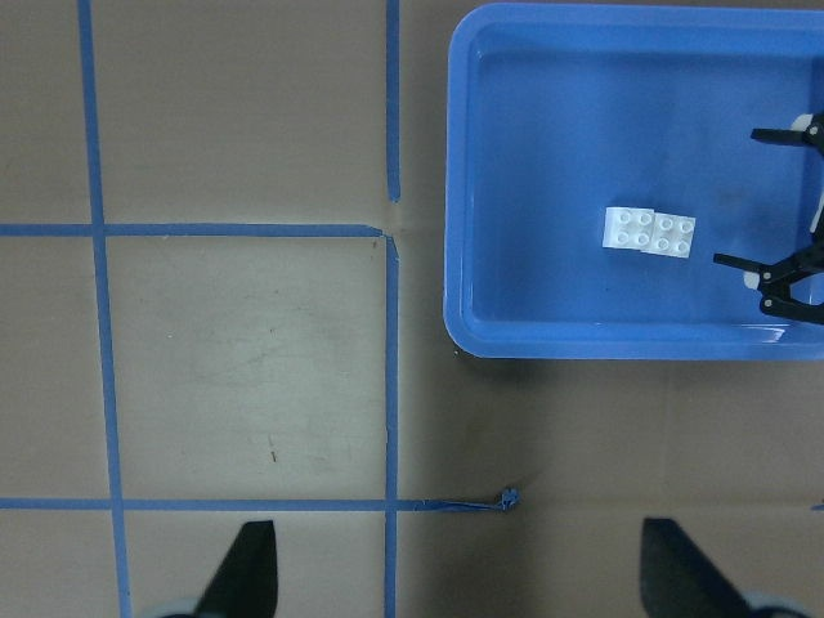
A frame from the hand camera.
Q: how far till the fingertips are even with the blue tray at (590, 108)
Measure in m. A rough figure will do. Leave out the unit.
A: 0.34
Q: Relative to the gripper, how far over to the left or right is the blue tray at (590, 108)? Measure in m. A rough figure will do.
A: right by 0.13
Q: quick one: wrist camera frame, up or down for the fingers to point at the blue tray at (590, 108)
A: up
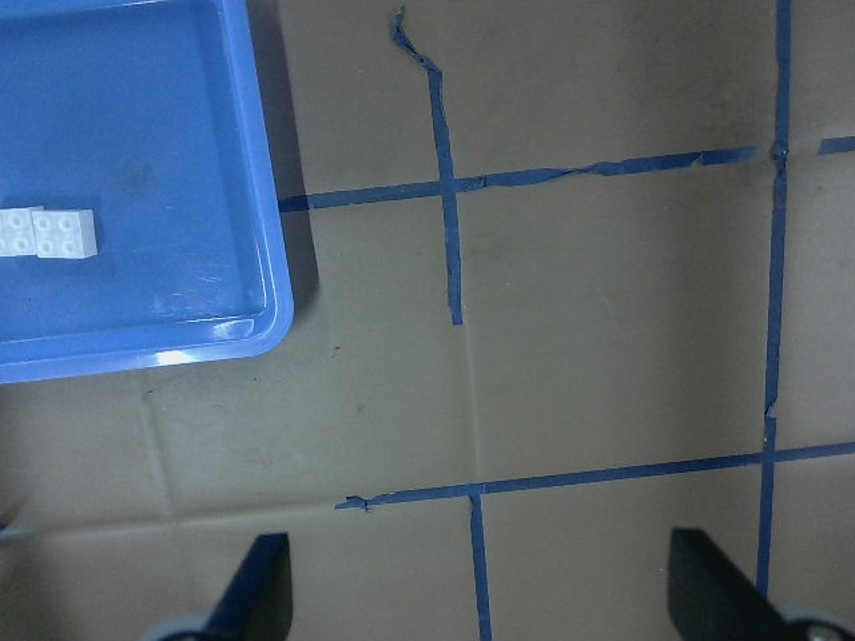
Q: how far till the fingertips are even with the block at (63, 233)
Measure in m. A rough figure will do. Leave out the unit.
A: 0.27
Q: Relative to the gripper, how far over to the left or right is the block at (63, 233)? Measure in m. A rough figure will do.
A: left by 0.26
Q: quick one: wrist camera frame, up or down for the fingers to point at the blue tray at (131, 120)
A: up
